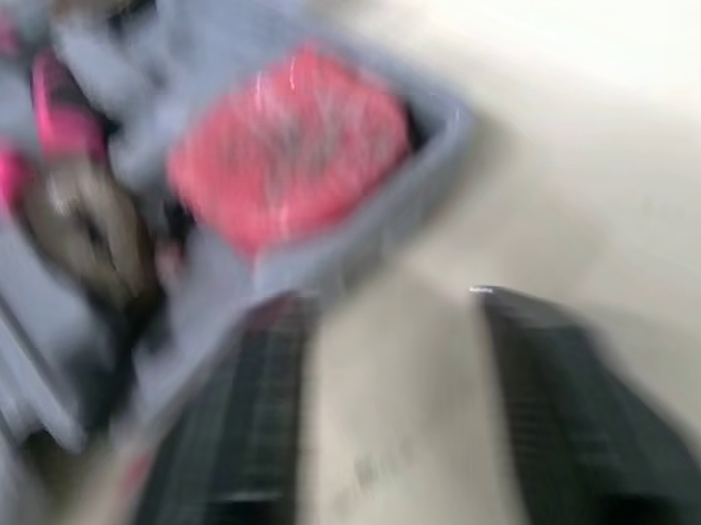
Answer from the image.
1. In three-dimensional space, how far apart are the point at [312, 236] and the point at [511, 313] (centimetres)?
6.5 cm
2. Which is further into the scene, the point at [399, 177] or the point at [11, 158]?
the point at [11, 158]
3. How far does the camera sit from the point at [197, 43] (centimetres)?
21.5 cm
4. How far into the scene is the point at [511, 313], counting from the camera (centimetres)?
8.8 cm
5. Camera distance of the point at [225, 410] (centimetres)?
6.7 cm
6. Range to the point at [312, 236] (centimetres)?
14.2 cm
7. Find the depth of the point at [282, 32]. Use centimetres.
19.4 cm
